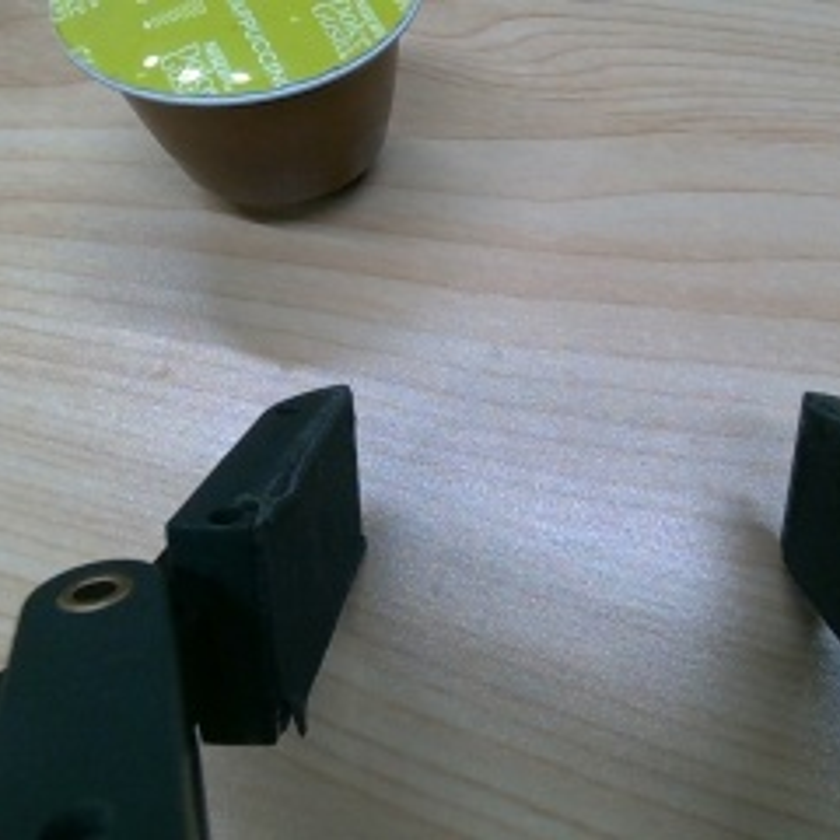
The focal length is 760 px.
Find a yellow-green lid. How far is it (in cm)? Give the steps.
Position in the image: (176, 50)
Edge pixels: (71, 52), (379, 52)
Apparent span = 379 - 71 = 308 px
True span ≈ 4.1 cm
Distance = focal length · true span / apparent span = 760 · 4.1 / 308 = 10.1 cm
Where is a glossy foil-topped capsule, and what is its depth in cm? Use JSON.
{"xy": [253, 78], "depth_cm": 10.0}
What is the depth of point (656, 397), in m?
0.120
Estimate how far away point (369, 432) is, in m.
0.116
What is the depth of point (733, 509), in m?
0.111
